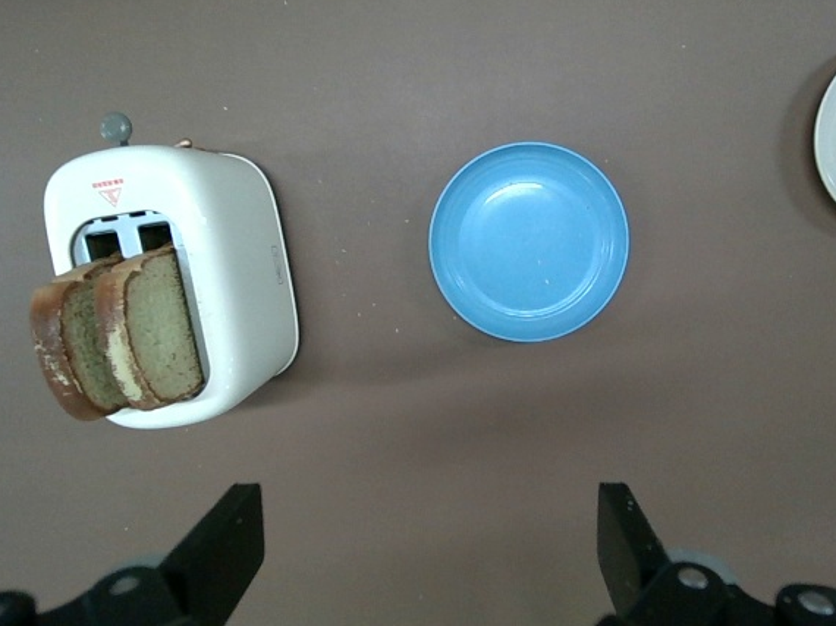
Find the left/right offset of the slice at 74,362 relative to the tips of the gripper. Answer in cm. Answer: left 24.9cm
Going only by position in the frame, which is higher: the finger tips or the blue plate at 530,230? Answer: the blue plate at 530,230
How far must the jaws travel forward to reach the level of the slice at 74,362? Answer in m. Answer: 0.205m
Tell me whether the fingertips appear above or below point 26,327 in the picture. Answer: below
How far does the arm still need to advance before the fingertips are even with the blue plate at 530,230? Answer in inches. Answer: 16.6in
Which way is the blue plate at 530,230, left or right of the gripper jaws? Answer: right
